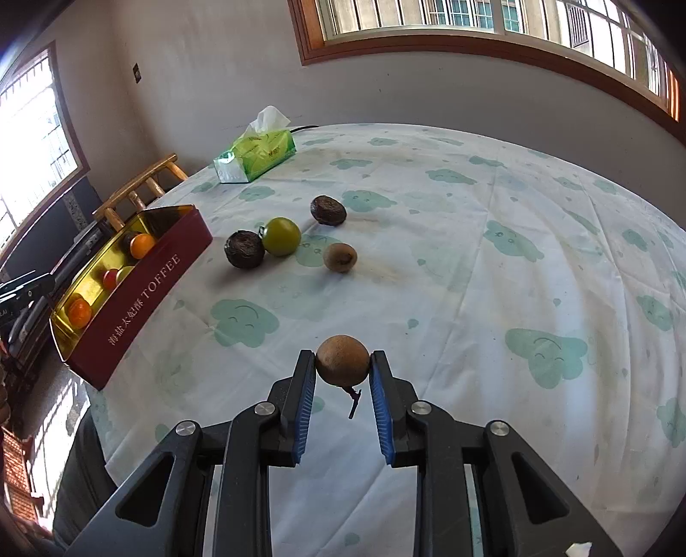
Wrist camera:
1. Which would need the larger protective sleeve, the green tissue pack or the small brown fruit located at (327, 211)?
1: the green tissue pack
2: the small brown fruit
1: the green tissue pack
2. Which one would be too big for the other's tight-fitting case, the green tissue pack or the small brown fruit located at (327, 211)?
1: the green tissue pack
2: the small brown fruit
1: the green tissue pack
